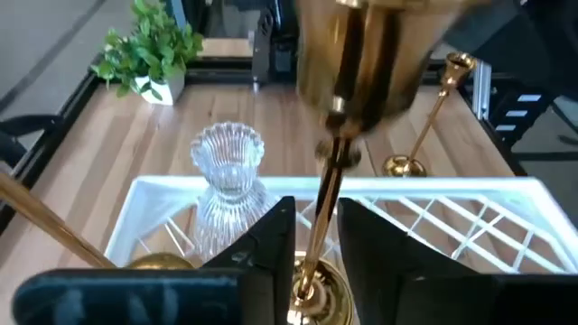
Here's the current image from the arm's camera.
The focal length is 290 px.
### distance camera the tray at pixel (191, 188)
(in cm) Digits only.
25.6

### Depth to pixel (214, 170), please. (in cm) Digits only.
16.0

### Under 50 cm from the camera, pixel (181, 259)?
Yes.

### Estimate the real-world distance between pixel (214, 170) and the tray at pixel (191, 188). (in cm) Digits only.
10.8

### What is the distance between the camera and pixel (104, 179)? (in cm) Digits only.
44.4

### How far does the camera sit from pixel (49, 137)? (in cm) Digits only.
48.4

